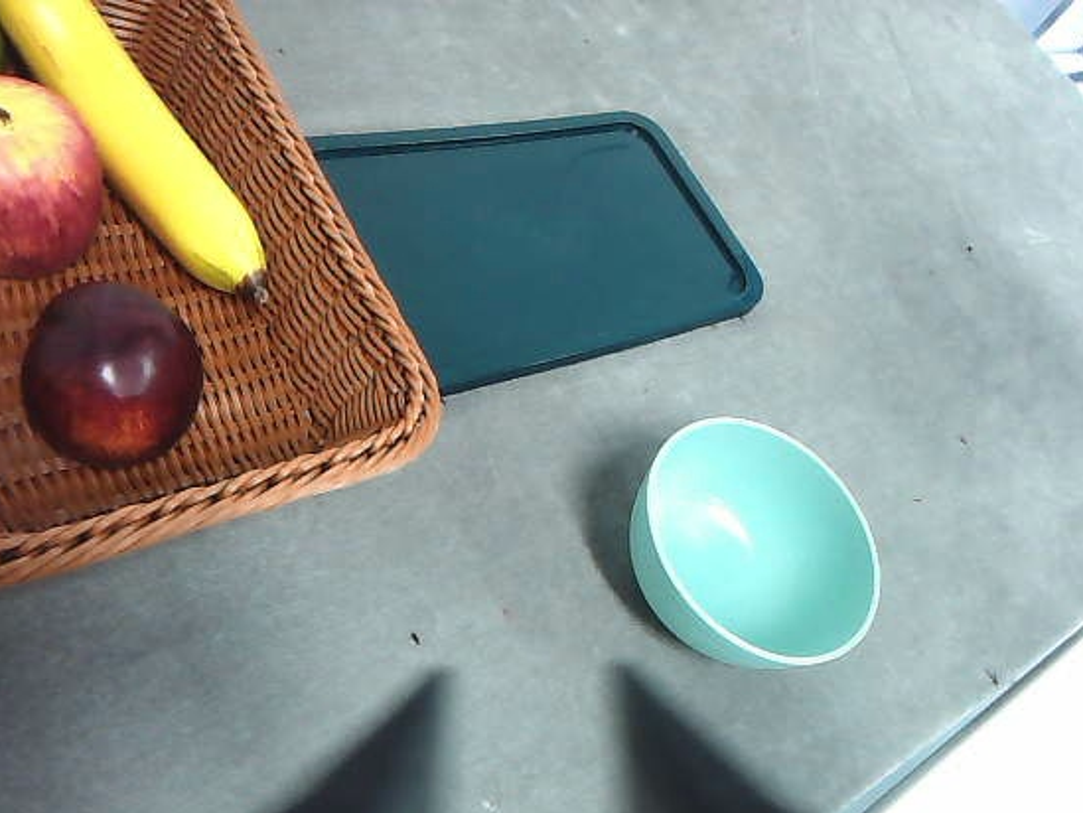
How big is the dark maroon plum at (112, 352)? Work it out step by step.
Real span ≈ 6.6 cm
Edges: (112, 283), (112, 468)
Span in pixels = 468 - 283 = 185 px
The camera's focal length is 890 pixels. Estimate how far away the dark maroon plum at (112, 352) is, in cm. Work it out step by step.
Depth = focal length × real span / span in pixels = 890 × 6.6 / 185 = 31.8 cm
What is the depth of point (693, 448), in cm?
43.0
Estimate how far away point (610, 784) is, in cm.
38.0
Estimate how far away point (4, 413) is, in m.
0.344
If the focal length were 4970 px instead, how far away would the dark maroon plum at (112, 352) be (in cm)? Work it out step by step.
Depth = focal length × real span / span in pixels = 4970 × 6.6 / 185 = 177.3 cm
